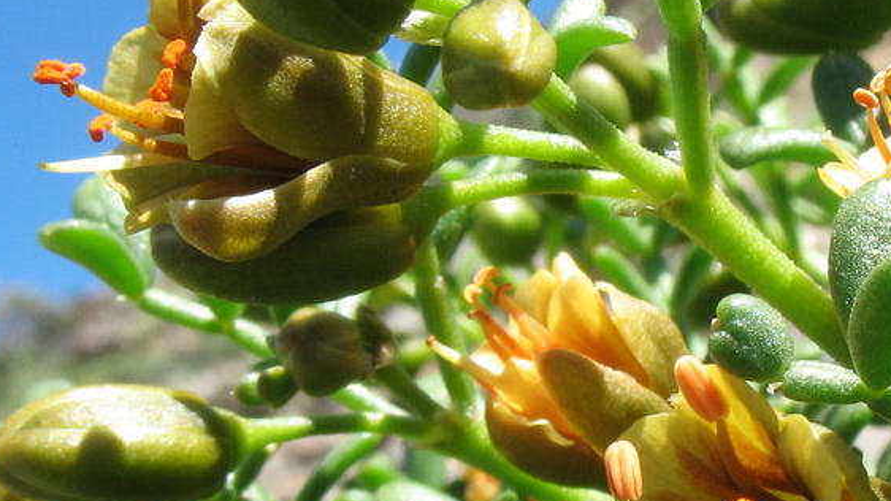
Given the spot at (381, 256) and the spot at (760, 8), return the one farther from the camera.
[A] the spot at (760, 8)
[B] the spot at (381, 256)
A

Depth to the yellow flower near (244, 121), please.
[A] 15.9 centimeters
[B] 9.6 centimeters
B

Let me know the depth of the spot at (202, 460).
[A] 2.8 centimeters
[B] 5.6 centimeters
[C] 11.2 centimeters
C

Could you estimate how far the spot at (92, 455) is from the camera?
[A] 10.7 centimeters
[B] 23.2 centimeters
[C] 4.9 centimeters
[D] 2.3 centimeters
A

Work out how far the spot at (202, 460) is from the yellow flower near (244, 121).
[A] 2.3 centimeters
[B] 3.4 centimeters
A

